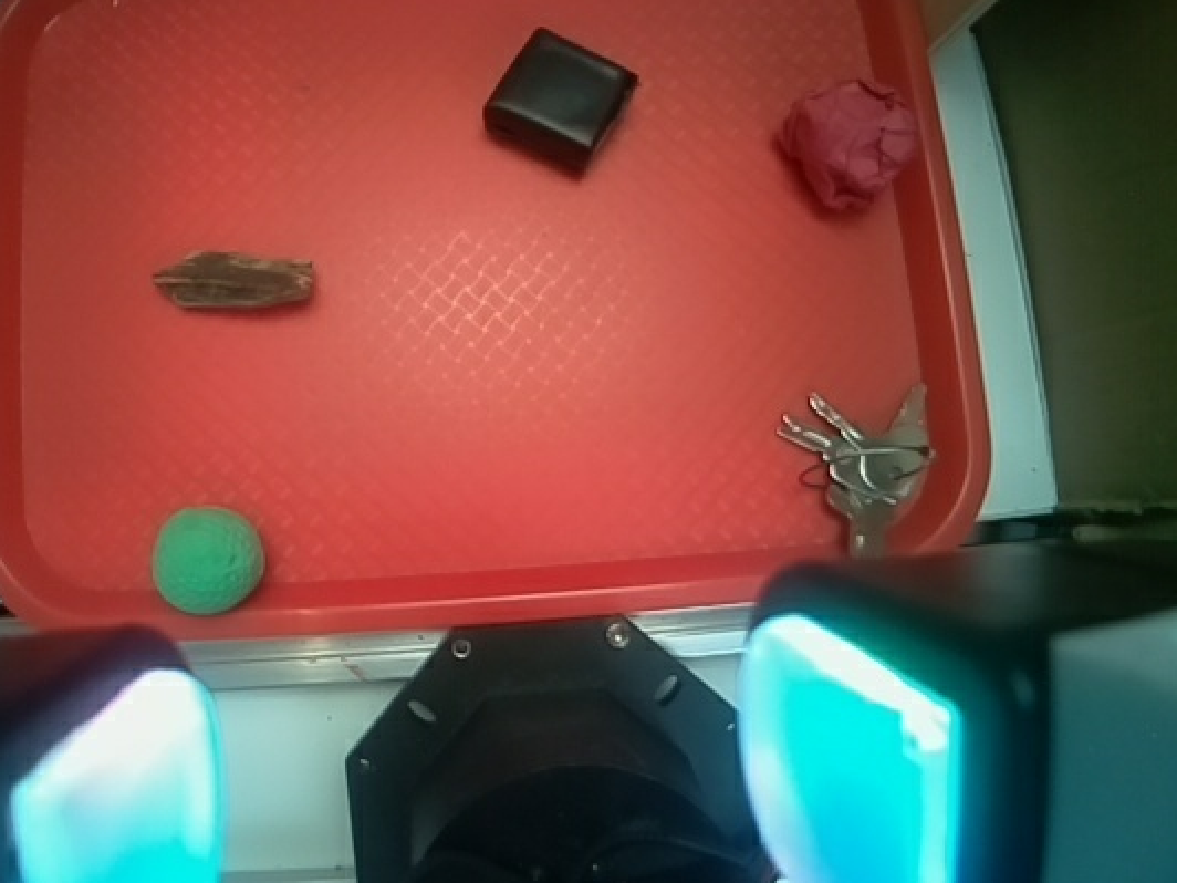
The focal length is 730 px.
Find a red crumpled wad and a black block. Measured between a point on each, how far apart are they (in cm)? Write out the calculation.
Red crumpled wad: at (846, 142), depth ≈ 28.4 cm
Black block: at (558, 96), depth ≈ 29.1 cm
Offset across the image ≈ 11.6 cm
Depth offset = 29.1 − 28.4 = 0.7 cm
Distance = √(offset across the image² + depth offset²) = √(11.6² + 0.7²) = 11.6 cm
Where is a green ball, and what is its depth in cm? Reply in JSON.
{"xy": [211, 556], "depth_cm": 26.8}
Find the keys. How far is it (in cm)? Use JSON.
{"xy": [861, 454], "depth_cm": 29.1}
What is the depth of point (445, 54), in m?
0.313
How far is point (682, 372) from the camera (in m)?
0.302
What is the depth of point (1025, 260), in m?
0.311
